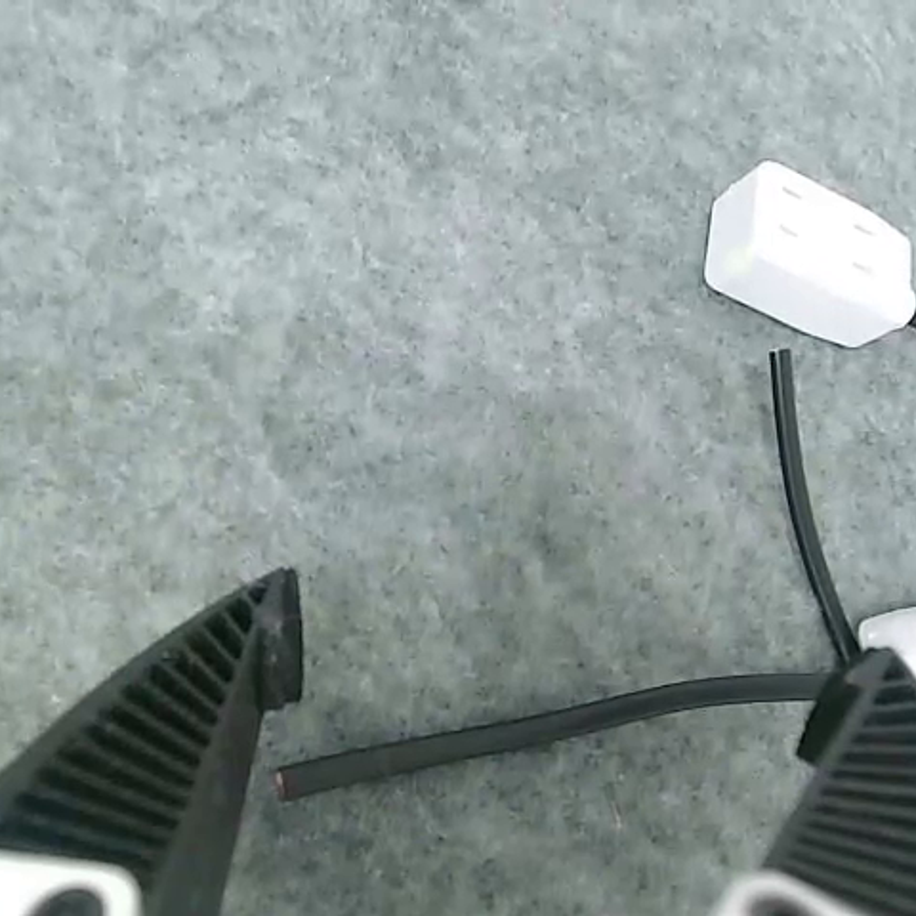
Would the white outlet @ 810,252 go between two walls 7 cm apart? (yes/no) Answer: yes
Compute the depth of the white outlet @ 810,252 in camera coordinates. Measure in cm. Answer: 20.7 cm.
